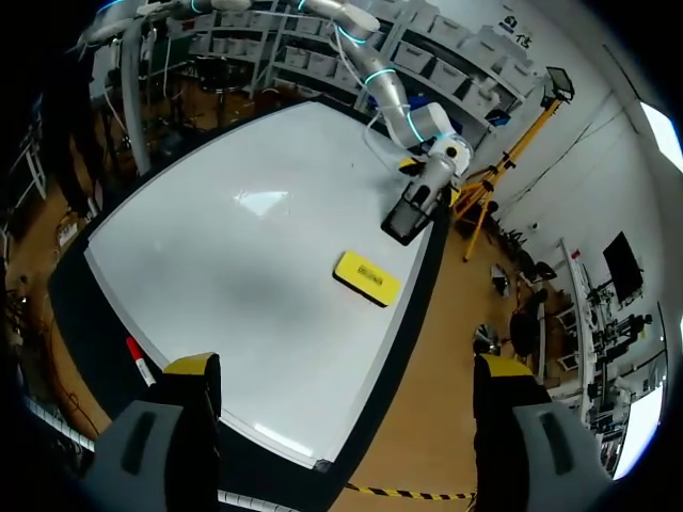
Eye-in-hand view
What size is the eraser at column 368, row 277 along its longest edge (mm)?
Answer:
117 mm
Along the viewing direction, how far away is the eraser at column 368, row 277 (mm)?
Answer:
366 mm
